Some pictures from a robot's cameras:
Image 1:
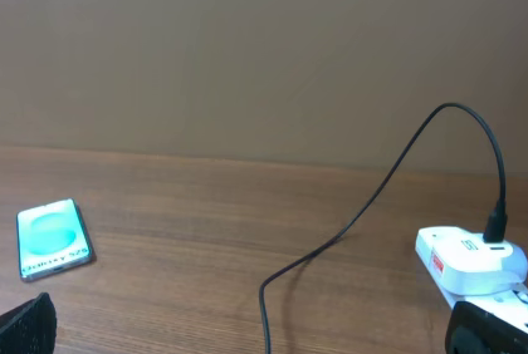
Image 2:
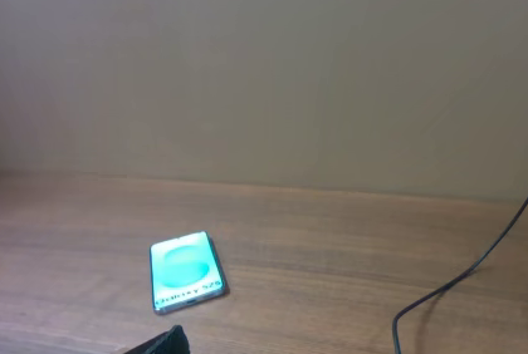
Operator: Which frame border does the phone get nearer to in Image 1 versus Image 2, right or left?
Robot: left
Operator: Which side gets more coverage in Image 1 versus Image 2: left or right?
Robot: right
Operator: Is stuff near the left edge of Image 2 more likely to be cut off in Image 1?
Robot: yes
